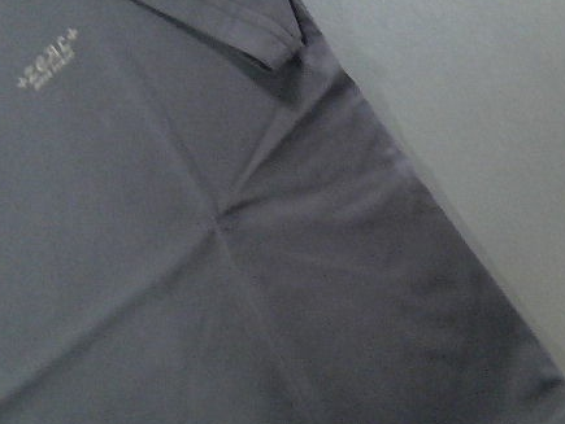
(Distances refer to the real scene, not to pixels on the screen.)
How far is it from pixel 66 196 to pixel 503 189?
24.9 centimetres

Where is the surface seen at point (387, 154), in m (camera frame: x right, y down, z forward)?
(0.053, -0.029, 0.300)

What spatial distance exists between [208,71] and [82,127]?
0.09 m

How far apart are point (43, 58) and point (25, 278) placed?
0.439ft

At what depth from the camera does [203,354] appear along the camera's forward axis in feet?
1.06

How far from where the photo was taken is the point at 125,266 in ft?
1.14

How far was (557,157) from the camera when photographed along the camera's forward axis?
0.889 ft

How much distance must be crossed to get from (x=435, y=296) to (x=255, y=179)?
0.366 ft

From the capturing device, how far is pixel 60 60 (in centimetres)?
37.8

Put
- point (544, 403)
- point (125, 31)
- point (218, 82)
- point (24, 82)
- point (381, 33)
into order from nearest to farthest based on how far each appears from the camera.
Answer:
point (544, 403) → point (381, 33) → point (218, 82) → point (125, 31) → point (24, 82)

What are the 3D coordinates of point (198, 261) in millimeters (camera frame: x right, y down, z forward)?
(-45, 27, 330)

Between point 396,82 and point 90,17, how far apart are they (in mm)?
191

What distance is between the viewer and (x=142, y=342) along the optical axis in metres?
0.34

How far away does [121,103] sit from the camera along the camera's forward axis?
0.36 metres

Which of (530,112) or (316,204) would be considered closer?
(530,112)

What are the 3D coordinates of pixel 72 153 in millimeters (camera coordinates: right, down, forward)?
(-124, -35, 370)

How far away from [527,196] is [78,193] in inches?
9.93

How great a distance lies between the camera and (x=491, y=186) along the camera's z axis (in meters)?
0.28

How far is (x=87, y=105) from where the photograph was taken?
36.8 centimetres

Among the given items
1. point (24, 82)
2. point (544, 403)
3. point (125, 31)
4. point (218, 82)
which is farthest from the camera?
point (24, 82)

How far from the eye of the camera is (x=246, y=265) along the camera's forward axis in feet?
1.05

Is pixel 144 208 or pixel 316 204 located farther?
pixel 144 208

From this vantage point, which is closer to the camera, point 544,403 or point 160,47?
point 544,403
